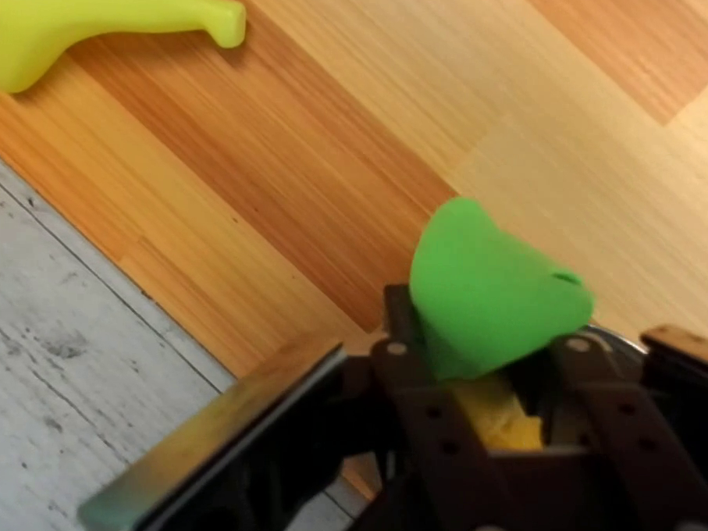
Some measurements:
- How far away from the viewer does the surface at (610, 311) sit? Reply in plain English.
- I'd estimate 8 inches.
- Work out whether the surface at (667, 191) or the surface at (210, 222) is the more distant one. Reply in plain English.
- The surface at (210, 222), by depth.
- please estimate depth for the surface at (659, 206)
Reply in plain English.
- 8 inches, roughly.
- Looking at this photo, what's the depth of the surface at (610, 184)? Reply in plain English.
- 8 inches, roughly.
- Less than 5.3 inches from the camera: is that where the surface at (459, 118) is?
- No.
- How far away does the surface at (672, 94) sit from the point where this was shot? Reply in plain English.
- That's 7 inches.
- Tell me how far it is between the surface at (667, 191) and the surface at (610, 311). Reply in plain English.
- Estimated: 2 inches.
